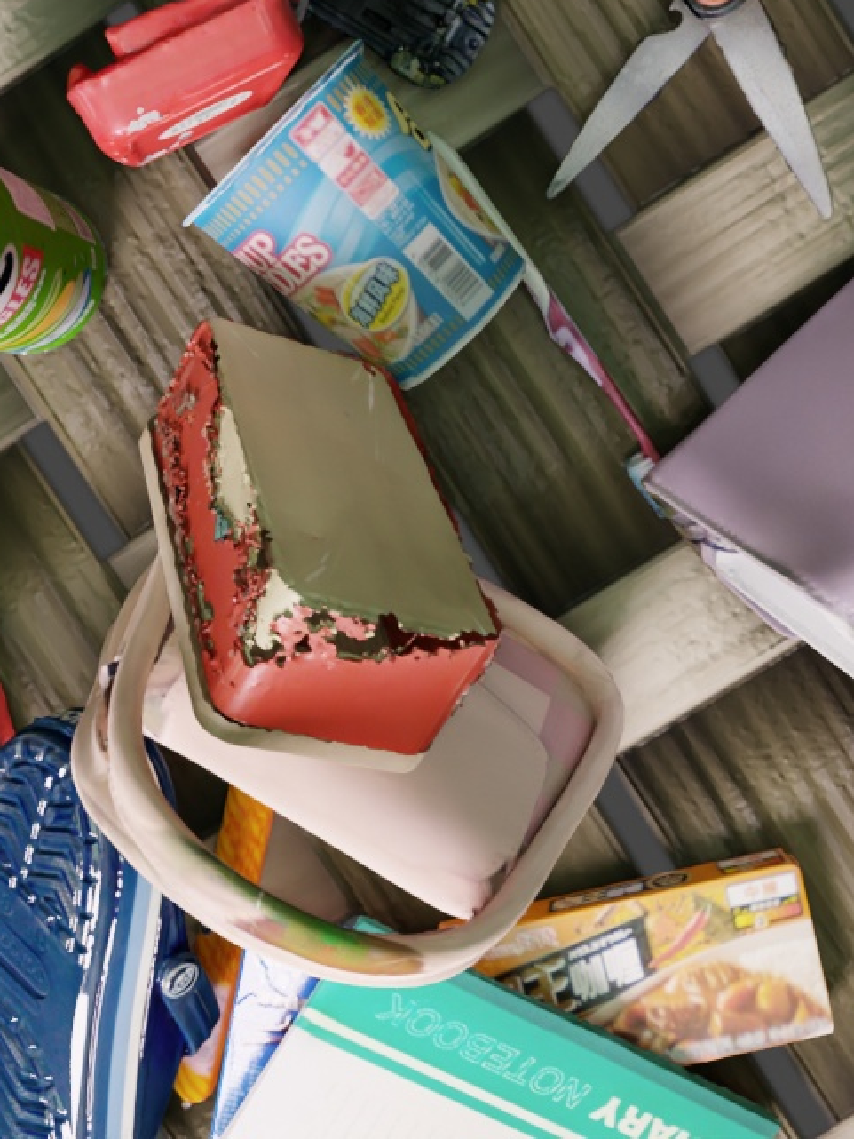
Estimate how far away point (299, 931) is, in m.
0.53
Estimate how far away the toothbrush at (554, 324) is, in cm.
67.0
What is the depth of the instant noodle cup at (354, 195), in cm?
63.4
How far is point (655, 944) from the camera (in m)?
0.67
